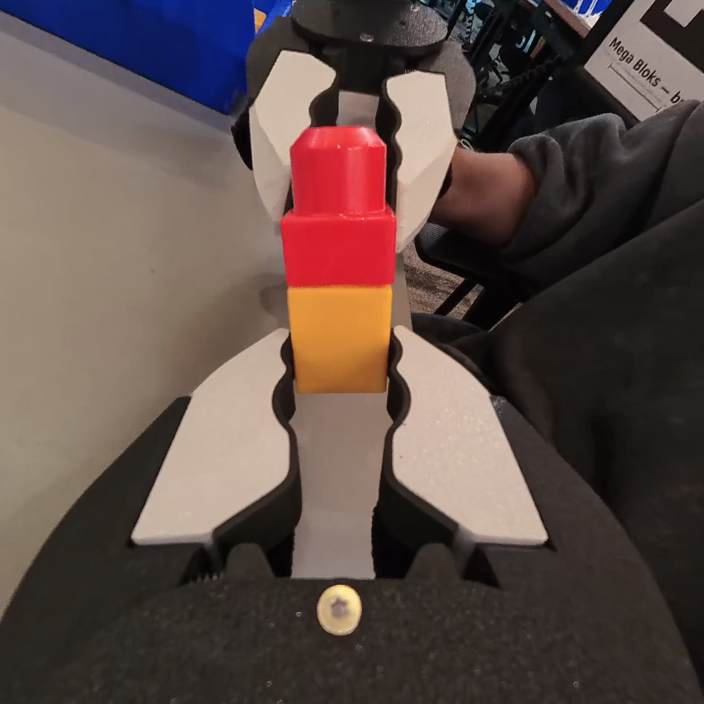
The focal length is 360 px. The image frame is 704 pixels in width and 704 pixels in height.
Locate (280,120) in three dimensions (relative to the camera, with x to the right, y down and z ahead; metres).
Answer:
(-0.027, -0.085, 0.134)

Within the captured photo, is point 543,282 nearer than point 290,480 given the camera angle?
No

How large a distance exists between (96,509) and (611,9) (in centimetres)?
78.4

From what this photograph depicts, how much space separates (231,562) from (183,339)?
0.168 m

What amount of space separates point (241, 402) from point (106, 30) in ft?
1.216

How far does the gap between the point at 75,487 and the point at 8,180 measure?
18.7 cm

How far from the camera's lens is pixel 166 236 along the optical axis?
0.766 feet

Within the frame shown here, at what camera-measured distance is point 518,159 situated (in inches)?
14.62

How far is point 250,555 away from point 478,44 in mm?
3983

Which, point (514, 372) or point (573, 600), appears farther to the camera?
point (514, 372)

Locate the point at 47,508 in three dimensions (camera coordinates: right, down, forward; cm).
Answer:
(-12.0, 6.2, 13.8)

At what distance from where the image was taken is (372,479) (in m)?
0.204

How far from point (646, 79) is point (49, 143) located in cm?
69.3

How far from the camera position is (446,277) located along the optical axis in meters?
1.686

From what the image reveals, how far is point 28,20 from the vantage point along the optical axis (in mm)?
286

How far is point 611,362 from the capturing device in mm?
293

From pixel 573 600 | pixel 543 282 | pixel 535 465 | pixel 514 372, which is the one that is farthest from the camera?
pixel 543 282

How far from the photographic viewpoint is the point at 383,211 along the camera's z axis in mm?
101

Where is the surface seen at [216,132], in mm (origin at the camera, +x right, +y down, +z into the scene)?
(-119, -191, 317)

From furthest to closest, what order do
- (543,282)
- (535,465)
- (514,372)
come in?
(543,282) > (514,372) > (535,465)

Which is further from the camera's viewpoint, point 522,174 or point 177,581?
point 522,174

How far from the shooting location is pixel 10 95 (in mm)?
241

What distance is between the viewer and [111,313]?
19.1 centimetres
